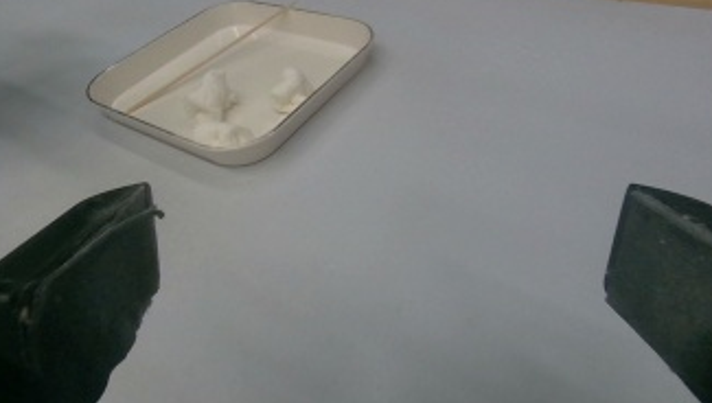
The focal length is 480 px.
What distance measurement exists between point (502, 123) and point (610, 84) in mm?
72

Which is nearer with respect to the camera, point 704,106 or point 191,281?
point 191,281

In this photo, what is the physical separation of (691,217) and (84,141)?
0.304 meters

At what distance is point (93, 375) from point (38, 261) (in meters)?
0.018

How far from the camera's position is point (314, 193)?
0.767 feet

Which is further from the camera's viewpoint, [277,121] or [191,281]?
[277,121]

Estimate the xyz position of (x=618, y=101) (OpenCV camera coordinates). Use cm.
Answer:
(14.2, -5.4, 26.2)

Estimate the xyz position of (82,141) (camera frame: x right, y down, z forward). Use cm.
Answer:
(-16.9, -3.7, 28.3)

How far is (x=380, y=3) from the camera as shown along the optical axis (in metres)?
0.378

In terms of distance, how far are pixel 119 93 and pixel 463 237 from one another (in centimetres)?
24.7

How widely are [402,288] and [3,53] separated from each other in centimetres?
40.4

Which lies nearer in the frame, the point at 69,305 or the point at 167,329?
the point at 69,305

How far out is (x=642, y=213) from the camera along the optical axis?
80 mm

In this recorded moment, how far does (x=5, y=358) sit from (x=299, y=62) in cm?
28.9

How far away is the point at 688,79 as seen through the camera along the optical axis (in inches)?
10.58

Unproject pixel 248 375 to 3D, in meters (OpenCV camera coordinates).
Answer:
(-0.039, 0.063, 0.173)

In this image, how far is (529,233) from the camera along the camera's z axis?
20.7 centimetres

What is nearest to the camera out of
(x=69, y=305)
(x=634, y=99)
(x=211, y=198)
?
(x=69, y=305)

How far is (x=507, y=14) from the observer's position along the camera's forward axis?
34.4 centimetres

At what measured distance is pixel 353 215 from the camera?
0.728 feet

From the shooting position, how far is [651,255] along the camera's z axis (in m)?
0.079

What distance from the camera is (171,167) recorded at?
258 mm

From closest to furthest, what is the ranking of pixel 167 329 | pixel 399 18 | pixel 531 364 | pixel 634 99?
pixel 531 364 < pixel 167 329 < pixel 634 99 < pixel 399 18
